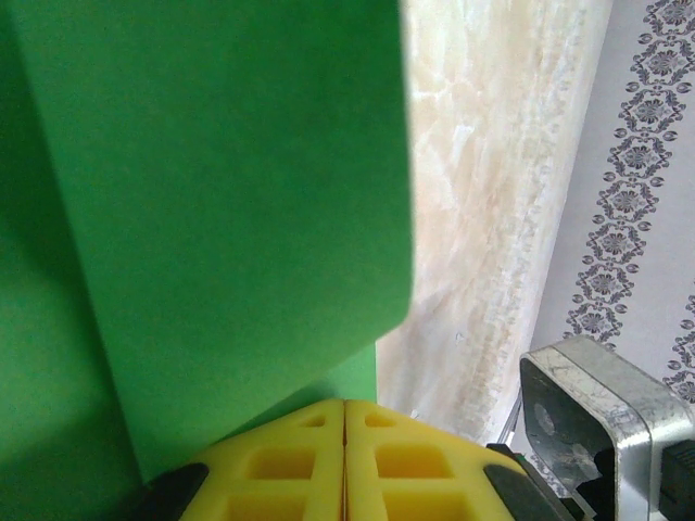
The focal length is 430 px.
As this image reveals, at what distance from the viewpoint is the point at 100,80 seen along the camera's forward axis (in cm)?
4.4

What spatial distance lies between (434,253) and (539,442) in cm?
7.4

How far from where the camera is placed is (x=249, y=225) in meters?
0.06

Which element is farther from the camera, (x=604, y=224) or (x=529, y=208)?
(x=604, y=224)

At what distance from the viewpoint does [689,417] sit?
4.06 inches

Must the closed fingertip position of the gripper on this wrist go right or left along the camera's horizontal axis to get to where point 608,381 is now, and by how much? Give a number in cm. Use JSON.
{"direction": "right", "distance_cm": 7.4}

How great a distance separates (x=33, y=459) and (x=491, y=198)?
0.19 meters

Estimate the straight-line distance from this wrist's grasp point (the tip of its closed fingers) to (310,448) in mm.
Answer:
24

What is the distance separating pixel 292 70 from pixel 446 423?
0.705 feet

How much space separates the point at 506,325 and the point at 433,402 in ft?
0.57

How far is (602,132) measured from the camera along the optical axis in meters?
0.58

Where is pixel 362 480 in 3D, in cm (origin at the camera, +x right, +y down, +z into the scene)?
(0.3, 3.1, 6.1)

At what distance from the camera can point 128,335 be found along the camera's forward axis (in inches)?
2.09

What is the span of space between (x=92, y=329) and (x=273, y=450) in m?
0.04

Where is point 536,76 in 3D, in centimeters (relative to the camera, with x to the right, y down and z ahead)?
(10.7, -10.2, 22.9)

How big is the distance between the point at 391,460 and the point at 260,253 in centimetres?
4.1

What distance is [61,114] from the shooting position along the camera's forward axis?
1.69 inches

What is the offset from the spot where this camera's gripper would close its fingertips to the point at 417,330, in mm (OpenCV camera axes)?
(27, -11, 58)

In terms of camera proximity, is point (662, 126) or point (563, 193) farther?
point (662, 126)

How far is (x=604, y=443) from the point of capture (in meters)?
0.11

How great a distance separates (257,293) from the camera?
0.223 ft

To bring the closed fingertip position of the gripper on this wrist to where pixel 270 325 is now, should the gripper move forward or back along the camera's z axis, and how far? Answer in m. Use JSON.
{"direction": "back", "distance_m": 0.022}

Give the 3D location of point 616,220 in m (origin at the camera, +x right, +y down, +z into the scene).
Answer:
(0.381, -0.060, 0.584)

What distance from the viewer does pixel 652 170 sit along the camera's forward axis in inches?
21.98

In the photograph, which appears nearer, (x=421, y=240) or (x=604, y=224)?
(x=421, y=240)

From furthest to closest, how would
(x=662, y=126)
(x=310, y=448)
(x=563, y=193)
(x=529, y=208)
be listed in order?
1. (x=662, y=126)
2. (x=563, y=193)
3. (x=529, y=208)
4. (x=310, y=448)

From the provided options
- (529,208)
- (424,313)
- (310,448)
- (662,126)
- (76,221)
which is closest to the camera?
(76,221)
